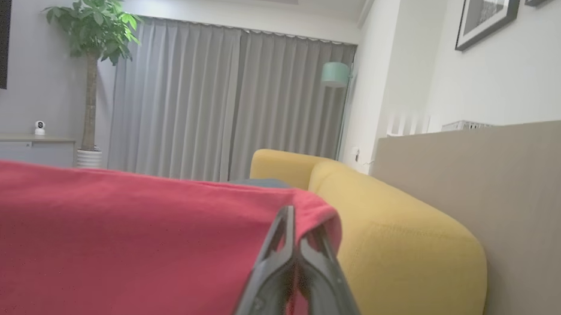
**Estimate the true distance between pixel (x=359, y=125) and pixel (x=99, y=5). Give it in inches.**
112.6 in

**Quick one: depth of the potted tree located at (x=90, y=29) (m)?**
3.099 m

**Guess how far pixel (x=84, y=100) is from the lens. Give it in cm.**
346.5 cm

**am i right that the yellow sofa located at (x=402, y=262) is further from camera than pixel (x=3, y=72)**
no

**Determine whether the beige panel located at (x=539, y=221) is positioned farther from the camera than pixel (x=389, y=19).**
no

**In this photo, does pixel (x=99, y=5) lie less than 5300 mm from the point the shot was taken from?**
yes

